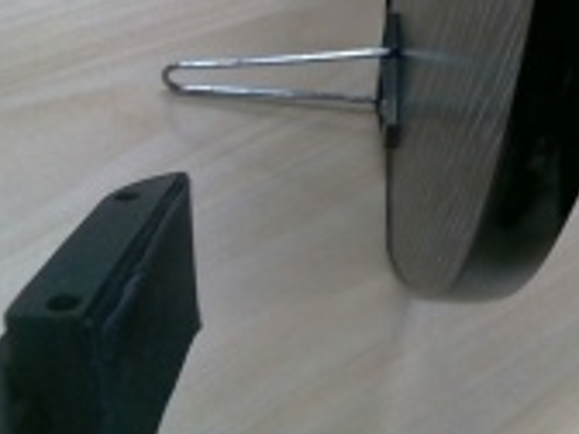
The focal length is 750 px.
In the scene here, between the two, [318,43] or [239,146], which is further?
[318,43]

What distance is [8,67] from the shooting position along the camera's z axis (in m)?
0.236

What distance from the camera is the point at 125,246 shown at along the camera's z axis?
0.273 feet

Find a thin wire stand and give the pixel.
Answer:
[277, 77]

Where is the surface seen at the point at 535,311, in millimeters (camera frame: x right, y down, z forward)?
(77, 30, 231)

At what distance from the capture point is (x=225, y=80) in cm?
24.9

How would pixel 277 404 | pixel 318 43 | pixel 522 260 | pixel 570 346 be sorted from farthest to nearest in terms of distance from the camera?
1. pixel 318 43
2. pixel 570 346
3. pixel 277 404
4. pixel 522 260

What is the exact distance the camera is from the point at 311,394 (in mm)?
208

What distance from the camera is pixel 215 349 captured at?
0.686 ft

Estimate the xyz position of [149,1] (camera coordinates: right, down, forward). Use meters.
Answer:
(-0.048, -0.074, 0.258)

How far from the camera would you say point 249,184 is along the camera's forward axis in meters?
0.234

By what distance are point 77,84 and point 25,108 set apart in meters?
0.017

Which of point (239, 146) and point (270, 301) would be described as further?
point (239, 146)

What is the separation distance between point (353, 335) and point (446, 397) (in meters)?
0.032

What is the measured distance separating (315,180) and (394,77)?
0.135 feet

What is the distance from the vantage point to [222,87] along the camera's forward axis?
0.812 ft

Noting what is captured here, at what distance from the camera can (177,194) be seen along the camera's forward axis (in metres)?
0.100

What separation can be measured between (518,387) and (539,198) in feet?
0.440
